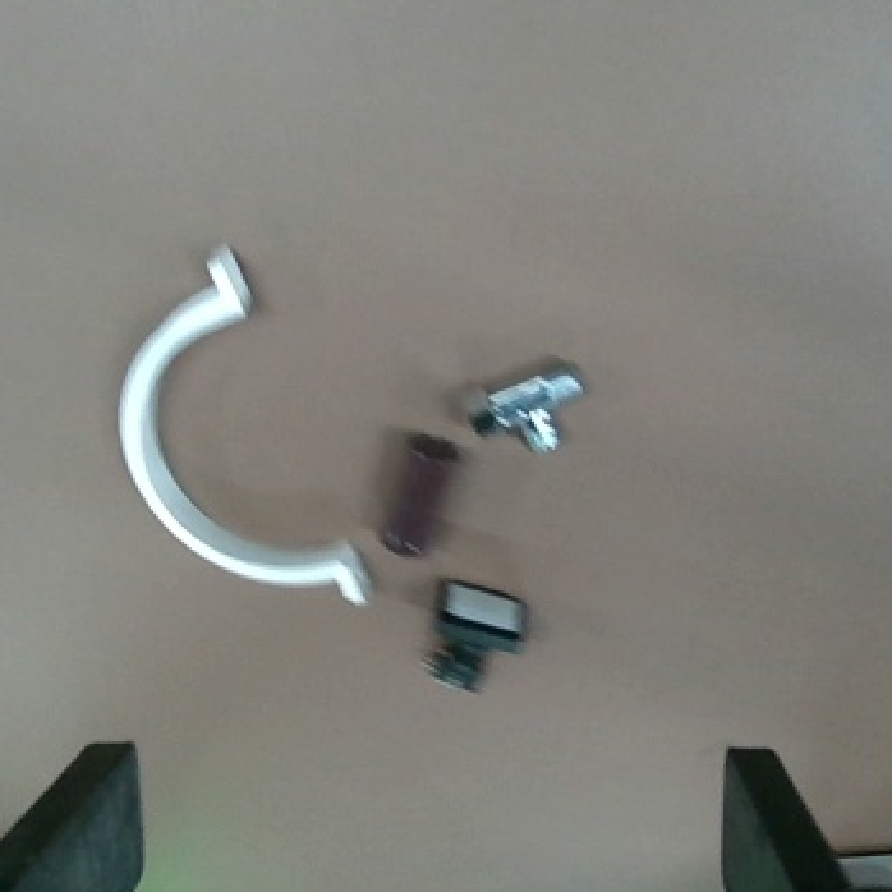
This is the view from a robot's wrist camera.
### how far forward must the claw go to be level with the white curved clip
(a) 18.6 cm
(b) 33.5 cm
b

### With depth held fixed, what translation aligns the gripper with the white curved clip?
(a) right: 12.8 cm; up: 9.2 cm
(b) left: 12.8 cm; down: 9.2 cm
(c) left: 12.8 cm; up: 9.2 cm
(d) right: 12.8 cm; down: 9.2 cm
c

